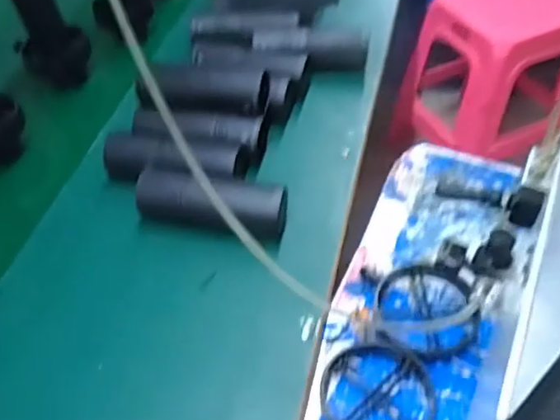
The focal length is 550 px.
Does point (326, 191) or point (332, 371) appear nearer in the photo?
point (332, 371)

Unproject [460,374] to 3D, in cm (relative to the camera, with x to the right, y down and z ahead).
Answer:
(16.9, 15.5, 52.5)

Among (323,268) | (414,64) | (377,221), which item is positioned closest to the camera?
(323,268)

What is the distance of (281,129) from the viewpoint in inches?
29.90

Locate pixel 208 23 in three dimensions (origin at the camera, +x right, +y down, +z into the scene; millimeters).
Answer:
(-112, -285, 863)

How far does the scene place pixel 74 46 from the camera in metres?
0.81

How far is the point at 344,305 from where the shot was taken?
583mm

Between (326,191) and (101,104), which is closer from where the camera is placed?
(326,191)

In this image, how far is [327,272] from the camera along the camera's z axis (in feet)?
1.90

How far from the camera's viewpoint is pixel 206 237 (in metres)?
0.61

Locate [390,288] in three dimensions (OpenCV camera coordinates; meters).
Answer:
(0.115, 0.083, 0.588)

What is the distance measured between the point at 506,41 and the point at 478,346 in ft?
3.50

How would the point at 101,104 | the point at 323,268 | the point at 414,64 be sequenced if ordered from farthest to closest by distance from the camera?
the point at 414,64
the point at 101,104
the point at 323,268

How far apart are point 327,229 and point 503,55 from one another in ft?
3.20

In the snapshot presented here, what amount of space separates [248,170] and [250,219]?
0.12m

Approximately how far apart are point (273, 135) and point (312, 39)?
15.9 cm

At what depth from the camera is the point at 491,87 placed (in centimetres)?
140.7

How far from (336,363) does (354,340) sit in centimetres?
3.4

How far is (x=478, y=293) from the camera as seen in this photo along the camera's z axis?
45.5cm

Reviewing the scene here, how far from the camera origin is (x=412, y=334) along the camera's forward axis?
0.55 m

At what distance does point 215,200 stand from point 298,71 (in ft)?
1.17

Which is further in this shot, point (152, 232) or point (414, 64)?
point (414, 64)

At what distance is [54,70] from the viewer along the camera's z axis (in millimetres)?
819
